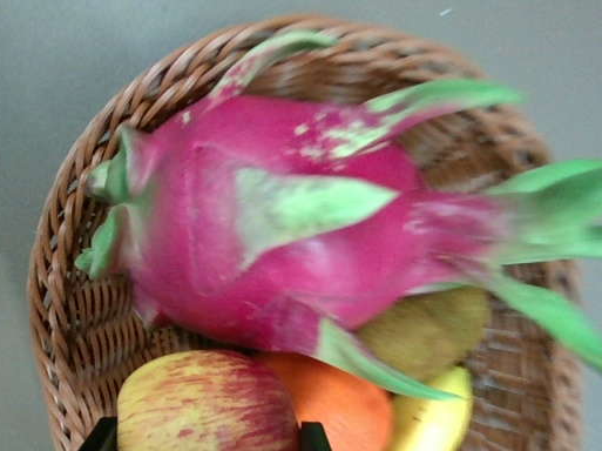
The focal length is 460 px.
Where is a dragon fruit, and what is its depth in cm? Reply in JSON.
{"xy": [271, 222], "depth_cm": 12.6}
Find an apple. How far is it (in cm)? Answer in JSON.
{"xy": [208, 428], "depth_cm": 13.3}
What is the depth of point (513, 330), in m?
0.23
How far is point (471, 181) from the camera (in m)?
0.21
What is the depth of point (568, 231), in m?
0.14
